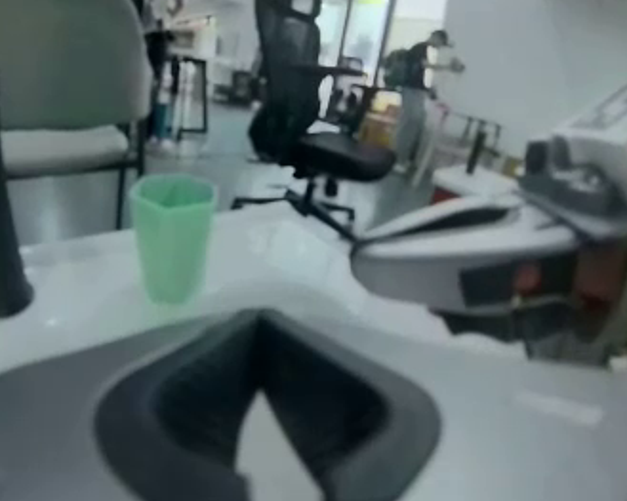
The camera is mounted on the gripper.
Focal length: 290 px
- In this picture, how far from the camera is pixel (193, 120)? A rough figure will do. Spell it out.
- Nine feet.
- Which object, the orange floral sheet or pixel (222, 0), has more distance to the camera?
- No orange floral sheet visible.
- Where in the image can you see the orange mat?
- Not visible.
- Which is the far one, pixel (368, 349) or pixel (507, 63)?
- Pixel (507, 63).
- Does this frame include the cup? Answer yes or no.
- Yes.
